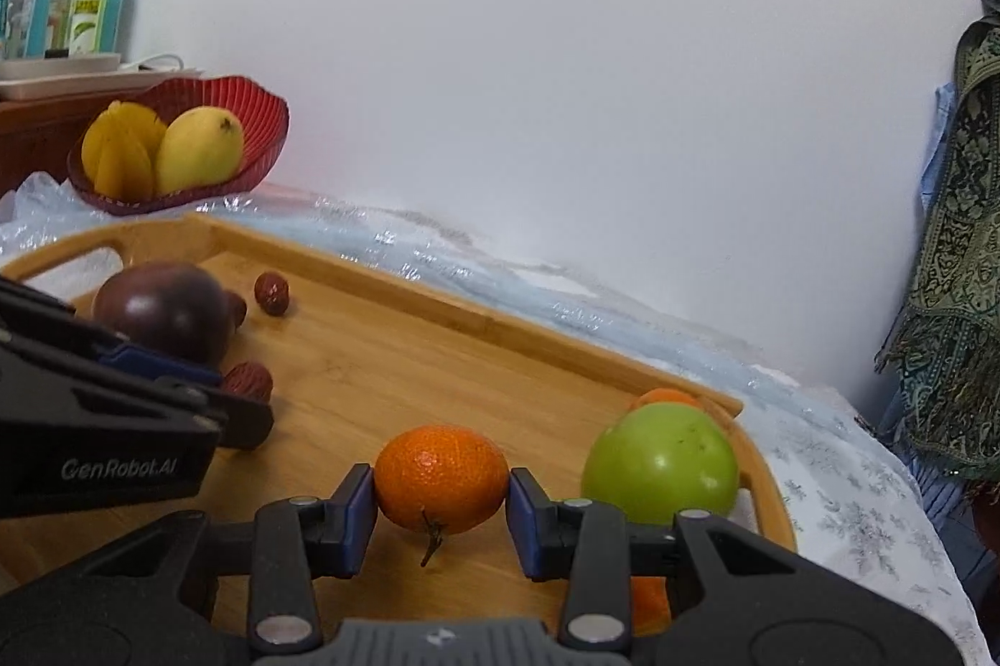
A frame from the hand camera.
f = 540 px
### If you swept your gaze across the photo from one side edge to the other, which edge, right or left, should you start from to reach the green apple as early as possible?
right

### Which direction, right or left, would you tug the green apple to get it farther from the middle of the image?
right

